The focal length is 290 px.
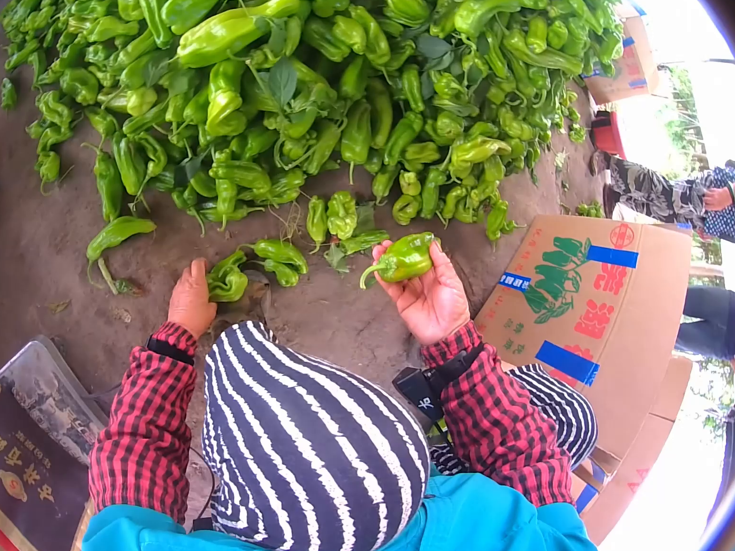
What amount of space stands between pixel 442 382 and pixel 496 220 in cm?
48.5

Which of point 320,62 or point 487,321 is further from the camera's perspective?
point 487,321

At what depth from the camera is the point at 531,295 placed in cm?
63.2

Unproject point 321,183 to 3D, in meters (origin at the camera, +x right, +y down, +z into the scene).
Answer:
(-0.082, -0.170, 0.513)

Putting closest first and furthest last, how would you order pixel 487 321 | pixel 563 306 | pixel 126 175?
1. pixel 126 175
2. pixel 563 306
3. pixel 487 321

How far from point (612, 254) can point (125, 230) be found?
965 mm

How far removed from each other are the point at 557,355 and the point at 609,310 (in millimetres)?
148

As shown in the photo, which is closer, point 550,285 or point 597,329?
point 597,329

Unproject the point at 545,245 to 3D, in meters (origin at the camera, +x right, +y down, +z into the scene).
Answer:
(0.485, -0.078, 0.682)

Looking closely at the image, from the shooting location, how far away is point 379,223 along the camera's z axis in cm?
58.2

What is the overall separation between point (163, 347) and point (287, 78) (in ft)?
1.243

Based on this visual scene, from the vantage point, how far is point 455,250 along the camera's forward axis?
700mm

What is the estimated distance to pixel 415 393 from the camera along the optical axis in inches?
11.98

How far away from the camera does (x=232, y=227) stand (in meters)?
0.471

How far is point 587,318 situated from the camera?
1.574 feet

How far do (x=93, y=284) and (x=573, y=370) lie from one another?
0.886m

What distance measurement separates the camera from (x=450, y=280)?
31.5 cm

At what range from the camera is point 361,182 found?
0.555m

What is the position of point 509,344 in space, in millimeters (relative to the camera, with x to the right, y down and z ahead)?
(323, 155, 594)

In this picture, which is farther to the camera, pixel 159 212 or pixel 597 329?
pixel 597 329

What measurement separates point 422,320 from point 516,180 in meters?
0.624

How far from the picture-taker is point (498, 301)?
2.288ft

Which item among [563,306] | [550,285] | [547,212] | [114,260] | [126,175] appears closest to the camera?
[126,175]
